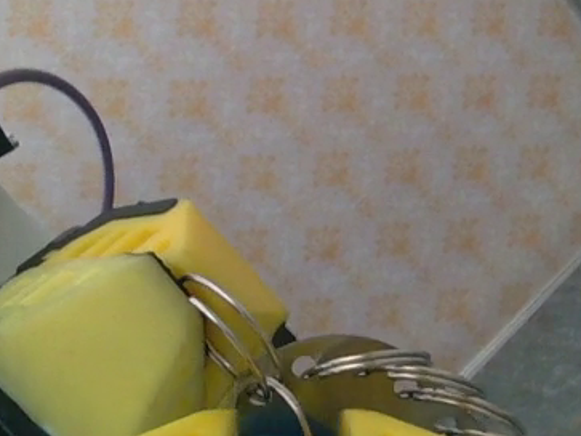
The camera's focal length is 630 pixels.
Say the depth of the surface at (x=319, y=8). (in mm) 759 mm
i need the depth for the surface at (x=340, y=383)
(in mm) 113 mm
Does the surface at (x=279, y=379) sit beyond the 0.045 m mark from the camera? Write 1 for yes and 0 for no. 1
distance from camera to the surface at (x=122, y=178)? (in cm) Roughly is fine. 74 cm
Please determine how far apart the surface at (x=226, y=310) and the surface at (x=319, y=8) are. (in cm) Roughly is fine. 71 cm
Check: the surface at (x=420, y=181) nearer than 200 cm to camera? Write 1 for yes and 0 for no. 1
